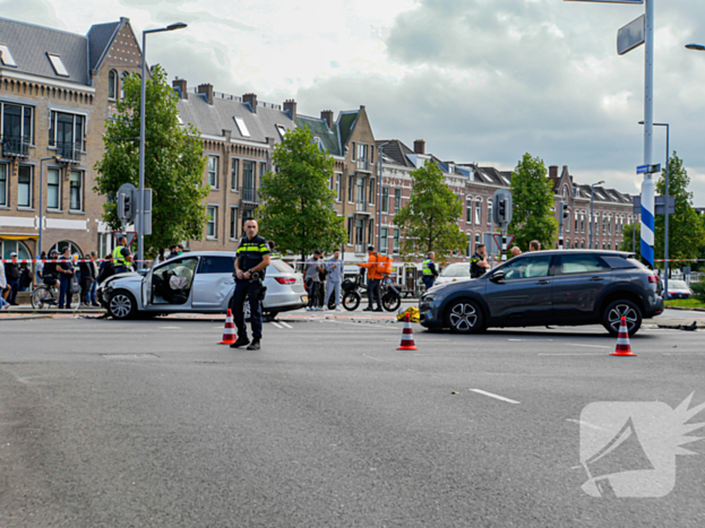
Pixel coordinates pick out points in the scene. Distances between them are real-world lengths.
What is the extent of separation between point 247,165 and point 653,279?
1857 inches

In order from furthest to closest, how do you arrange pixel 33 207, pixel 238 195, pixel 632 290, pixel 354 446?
pixel 238 195, pixel 33 207, pixel 632 290, pixel 354 446

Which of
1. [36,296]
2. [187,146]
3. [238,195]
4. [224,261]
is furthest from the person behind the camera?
[238,195]

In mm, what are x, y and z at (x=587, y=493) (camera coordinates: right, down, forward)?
(1299, 1268, 4796)

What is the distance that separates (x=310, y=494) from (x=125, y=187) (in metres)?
22.9

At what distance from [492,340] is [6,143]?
1389 inches

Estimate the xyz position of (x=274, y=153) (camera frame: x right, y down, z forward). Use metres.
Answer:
(-4.66, -6.62, 52.08)

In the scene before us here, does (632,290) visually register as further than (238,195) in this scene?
No

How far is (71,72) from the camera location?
47.4 m

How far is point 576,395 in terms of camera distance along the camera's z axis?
8300 mm

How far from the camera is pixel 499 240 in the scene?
86.5 feet

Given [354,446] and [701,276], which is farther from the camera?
[701,276]

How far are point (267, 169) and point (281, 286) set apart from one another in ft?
140

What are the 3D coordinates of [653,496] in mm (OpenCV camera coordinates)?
(1644, 1273, 4742)

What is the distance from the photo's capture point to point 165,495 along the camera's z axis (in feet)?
15.6

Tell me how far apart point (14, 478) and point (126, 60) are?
4741 centimetres

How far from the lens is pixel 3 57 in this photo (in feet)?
146

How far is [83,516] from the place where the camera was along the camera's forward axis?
440 cm

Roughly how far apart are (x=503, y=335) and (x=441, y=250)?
4790 centimetres

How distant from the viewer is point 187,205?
37.1m

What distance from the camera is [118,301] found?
65.7 feet

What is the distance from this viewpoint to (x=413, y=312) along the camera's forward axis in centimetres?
1939

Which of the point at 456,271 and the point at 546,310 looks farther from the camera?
the point at 456,271
